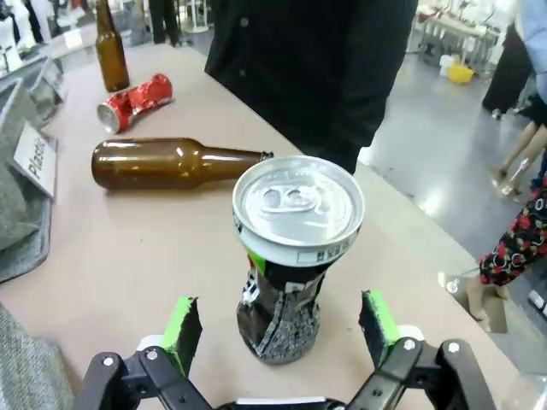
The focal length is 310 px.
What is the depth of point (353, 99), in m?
0.50
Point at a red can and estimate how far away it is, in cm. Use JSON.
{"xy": [116, 113], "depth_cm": 38.2}
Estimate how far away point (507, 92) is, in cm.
223.0
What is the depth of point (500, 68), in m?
2.16
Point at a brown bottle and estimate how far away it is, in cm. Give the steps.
Position in the image: (152, 162)
Edge pixels: (182, 138), (182, 188)
Apparent size = 188 - 138 = 50 px
Actual size: about 5.1 cm
Depth = focal length * actual size / apparent size = 310 * 5.1 / 50 = 31.6 cm
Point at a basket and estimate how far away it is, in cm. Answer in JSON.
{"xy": [460, 74], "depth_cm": 289.9}
